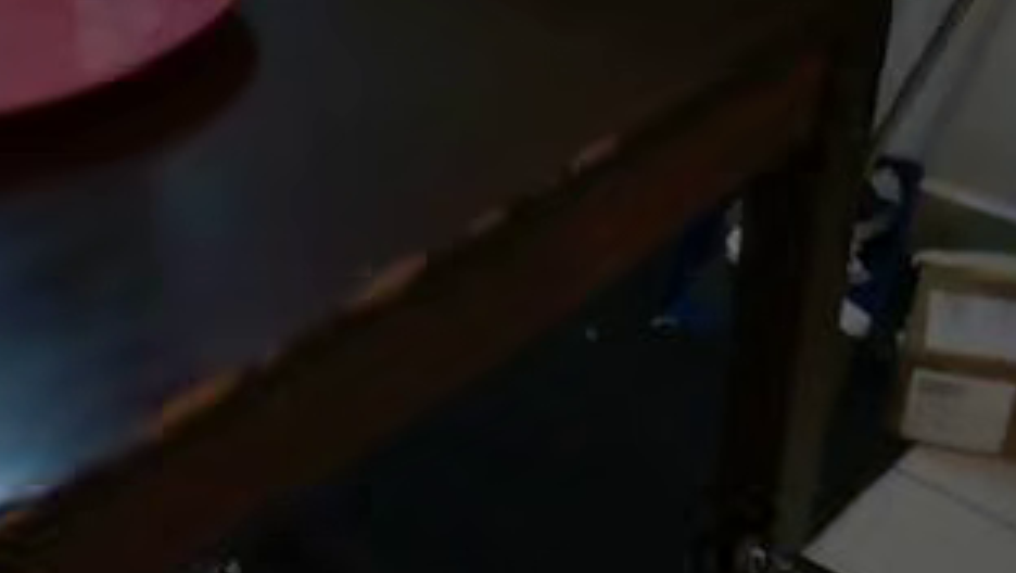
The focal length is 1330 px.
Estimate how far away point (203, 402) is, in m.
0.35
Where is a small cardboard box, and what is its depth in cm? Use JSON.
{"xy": [1001, 353], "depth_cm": 115.3}
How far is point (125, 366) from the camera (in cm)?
35.6
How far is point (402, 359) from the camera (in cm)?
39.5
